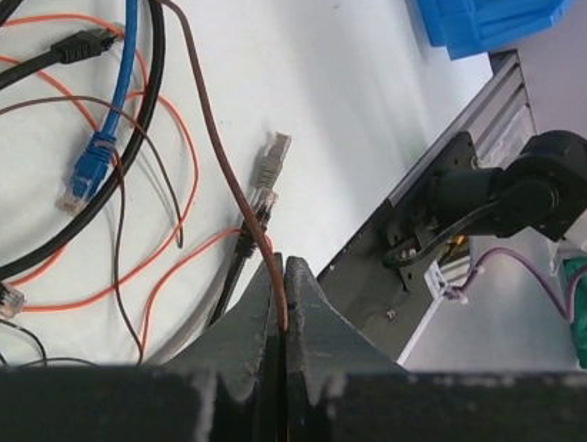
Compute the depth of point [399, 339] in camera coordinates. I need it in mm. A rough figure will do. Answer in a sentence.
I'd say 493 mm.
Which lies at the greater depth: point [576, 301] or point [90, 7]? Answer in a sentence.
Point [576, 301] is deeper.
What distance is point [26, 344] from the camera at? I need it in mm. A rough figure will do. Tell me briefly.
Estimated at 258 mm.
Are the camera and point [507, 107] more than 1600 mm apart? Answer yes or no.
no
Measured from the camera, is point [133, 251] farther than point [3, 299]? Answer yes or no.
yes
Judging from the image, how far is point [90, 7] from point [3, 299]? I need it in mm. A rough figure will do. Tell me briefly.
Roughly 153 mm.
